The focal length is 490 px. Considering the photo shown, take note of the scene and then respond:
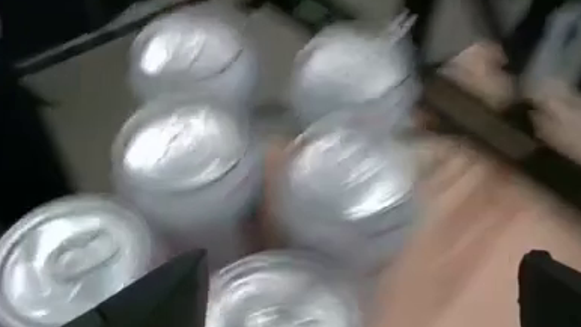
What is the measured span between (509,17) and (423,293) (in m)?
0.29

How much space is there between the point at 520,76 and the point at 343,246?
413 mm

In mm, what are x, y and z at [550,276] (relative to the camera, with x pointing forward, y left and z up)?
(87, -49, -21)

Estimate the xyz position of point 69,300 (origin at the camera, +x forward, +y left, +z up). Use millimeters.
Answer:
(164, 73, -46)

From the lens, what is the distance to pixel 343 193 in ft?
0.63

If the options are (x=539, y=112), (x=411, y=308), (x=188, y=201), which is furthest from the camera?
(x=539, y=112)

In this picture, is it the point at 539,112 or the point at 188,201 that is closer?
the point at 188,201

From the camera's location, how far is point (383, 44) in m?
0.25

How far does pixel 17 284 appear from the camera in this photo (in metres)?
0.17

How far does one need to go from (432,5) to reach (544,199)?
0.25 metres

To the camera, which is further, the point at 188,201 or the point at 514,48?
the point at 514,48

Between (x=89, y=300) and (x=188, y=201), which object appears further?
(x=188, y=201)

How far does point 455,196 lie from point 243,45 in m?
0.36

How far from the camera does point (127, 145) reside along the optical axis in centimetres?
20.9

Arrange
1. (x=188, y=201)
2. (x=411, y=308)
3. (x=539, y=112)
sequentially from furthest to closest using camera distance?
(x=539, y=112), (x=411, y=308), (x=188, y=201)

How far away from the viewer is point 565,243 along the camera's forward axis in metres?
0.49

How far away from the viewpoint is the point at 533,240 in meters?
0.49

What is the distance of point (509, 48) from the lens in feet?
1.62

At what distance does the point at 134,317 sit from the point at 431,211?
483mm

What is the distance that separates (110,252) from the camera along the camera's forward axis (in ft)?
0.58

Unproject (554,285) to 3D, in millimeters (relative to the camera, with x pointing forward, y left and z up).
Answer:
(85, -49, -22)

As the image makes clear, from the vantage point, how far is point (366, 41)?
0.26 meters

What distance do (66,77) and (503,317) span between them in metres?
1.70
